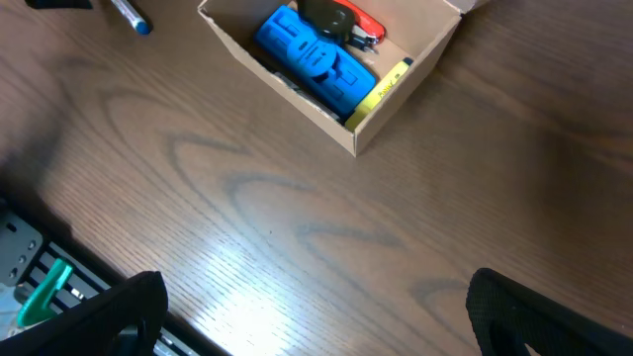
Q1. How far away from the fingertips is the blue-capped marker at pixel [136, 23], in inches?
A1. approximately 17.1 in

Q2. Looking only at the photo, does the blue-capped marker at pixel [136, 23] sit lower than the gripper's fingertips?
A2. no

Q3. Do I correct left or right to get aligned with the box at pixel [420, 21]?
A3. right

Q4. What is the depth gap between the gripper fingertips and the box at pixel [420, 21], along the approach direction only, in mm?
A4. approximately 274 mm

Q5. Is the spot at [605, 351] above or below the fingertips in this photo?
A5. below

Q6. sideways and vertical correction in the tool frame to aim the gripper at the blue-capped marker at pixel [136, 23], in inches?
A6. 8.8 in left; 3.2 in up

